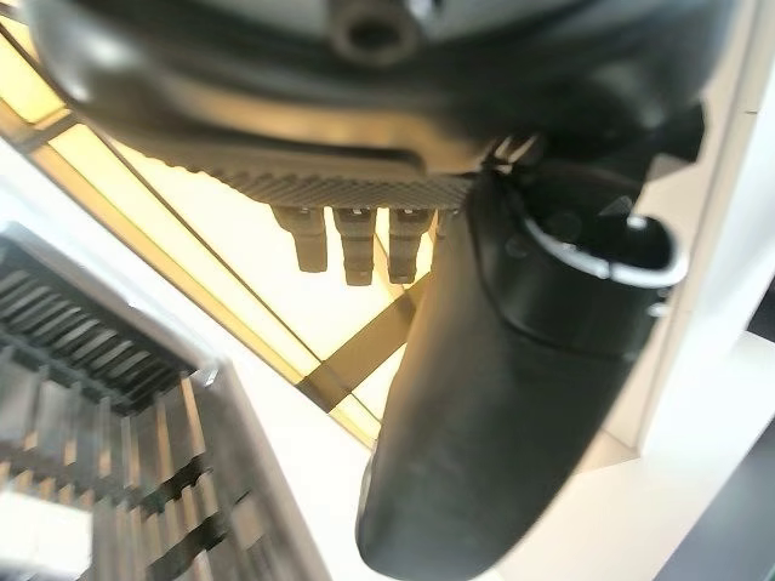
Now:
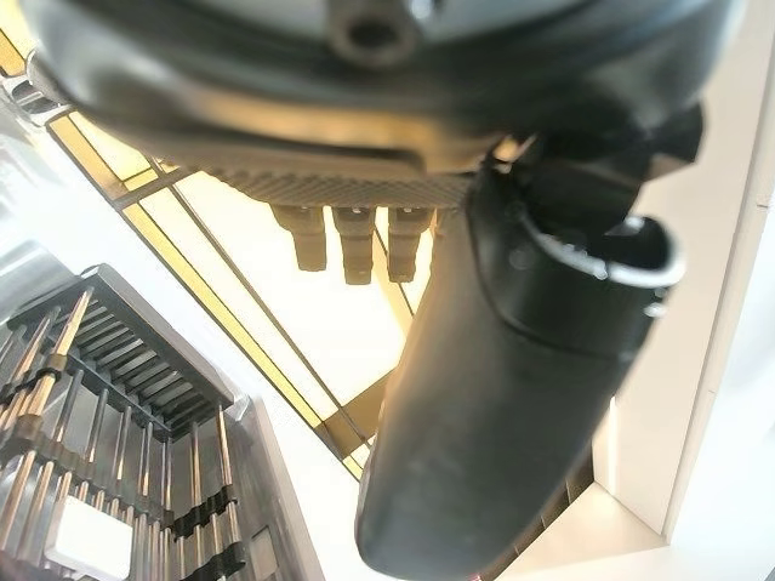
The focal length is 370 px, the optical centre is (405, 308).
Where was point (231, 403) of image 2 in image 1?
[196, 368]
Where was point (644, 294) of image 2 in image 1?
on the gripper
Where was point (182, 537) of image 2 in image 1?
[154, 515]
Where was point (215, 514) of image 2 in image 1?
[188, 487]
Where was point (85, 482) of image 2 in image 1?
[28, 470]
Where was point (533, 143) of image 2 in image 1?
on the gripper
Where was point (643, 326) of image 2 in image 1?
on the gripper
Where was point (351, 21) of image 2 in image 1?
on the gripper
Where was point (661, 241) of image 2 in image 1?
on the gripper
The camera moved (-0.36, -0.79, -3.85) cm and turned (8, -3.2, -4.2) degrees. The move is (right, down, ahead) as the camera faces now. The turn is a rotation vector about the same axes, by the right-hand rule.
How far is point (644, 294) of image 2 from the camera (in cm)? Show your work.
In image 1: it moves with the camera, so can't triangulate
Depth ≈ 5.3 cm
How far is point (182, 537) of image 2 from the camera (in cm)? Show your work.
In image 1: (154, 515)
Lens distortion: small
Without the rotation = (154, 515) rotated by (-8, 3.2, 4.2) degrees = (146, 559)
Shift in x = 146 - 182 = -36 px
Pixels from centre = 146 - 405 = -259 px
Depth = (focal length * move right - pixels from centre * move ahead) / shift = (370 * (-0.36) - (-259) * (-3.85)) / (-36) = (-133.2 - 997.15) / (-36) = -1130.35 / (-36) = 31.4 cm
